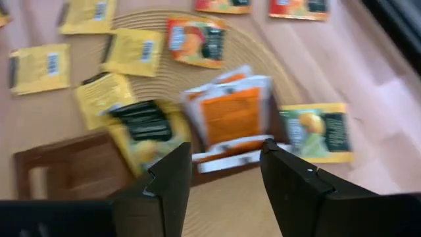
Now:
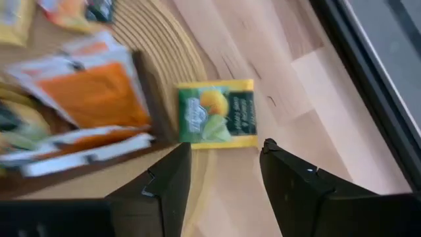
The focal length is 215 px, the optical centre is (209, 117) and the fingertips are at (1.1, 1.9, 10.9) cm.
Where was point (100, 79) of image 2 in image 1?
[241, 100]
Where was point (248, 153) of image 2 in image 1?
[342, 168]
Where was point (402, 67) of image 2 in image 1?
out of view
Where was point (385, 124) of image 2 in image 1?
out of view
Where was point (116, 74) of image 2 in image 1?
[254, 95]
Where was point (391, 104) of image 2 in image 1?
out of view
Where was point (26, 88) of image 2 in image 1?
[186, 108]
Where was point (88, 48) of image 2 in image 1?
[231, 77]
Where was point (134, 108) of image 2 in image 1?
[256, 124]
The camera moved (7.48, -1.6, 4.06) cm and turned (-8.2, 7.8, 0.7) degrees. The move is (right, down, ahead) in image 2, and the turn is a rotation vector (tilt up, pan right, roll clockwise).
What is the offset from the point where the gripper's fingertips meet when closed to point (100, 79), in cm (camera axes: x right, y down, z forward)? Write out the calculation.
In image 1: (241, 100)
Lens distortion: small
Corrected for the turn = (241, 100) rotated by (8.2, -7.8, -0.7) degrees = (211, 69)
Parallax in x = 211 - 100 = 111 px
Pixels from centre = 211 - 209 = 2 px
Depth = (focal length * move right - pixels from centre * move ahead) / parallax = (215 * 7.48 - 2 * 4.06) / 111 = (1608.2 - 8.12) / 111 = 1600.08 / 111 = 14.4 cm
Right of the camera = (x - centre x) * depth / focal length = (100 - 209) * 14.4 / 215 = -7.3 cm
Down from the camera = (y - centre y) * depth / focal length = (79 - 117) * 14.4 / 215 = -2.5 cm
Offset = (right, down, depth) - fingertips = (-7.3, -2.5, 14.4) - (1.1, 1.9, 10.9) = (-8.4, -4.4, 3.5) cm
Would the fingertips close on that exact spot? no
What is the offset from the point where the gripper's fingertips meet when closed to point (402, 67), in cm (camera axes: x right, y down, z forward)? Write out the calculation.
In image 1: out of view, so can't triangulate
Depth by eye ≈ 23.1 cm
Right of the camera ≈ 21.1 cm
Down from the camera ≈ -5.4 cm
Offset = (right, down, depth) - fingertips = (21.1, -5.4, 23.1) - (1.1, 1.9, 10.9) = (20.0, -7.3, 12.2) cm
Would the fingertips close on that exact spot? no
